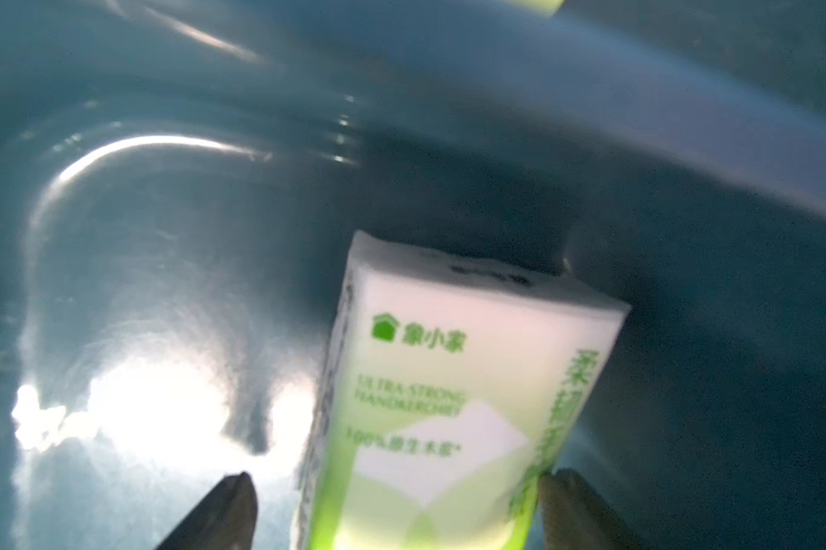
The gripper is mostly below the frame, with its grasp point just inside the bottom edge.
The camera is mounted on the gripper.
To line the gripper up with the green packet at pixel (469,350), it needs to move 14mm to the right.
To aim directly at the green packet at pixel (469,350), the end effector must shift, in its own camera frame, up.
